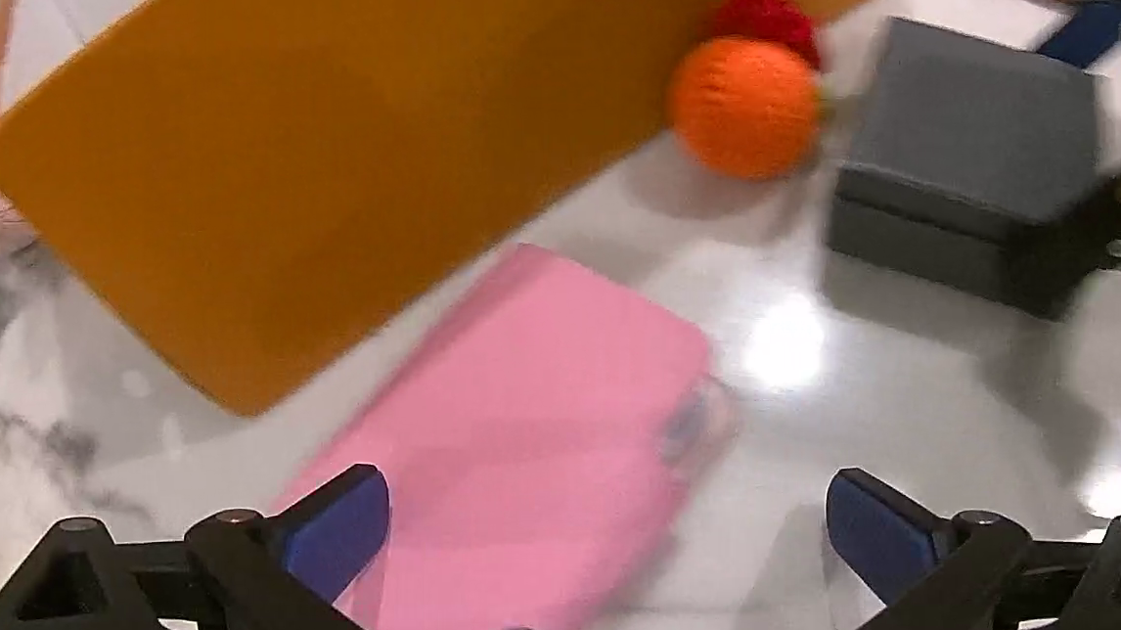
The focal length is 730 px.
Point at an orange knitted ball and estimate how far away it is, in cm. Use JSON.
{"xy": [740, 98], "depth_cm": 18.6}
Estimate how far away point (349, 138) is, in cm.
15.7
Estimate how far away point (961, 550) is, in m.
0.08
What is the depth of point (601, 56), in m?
0.19
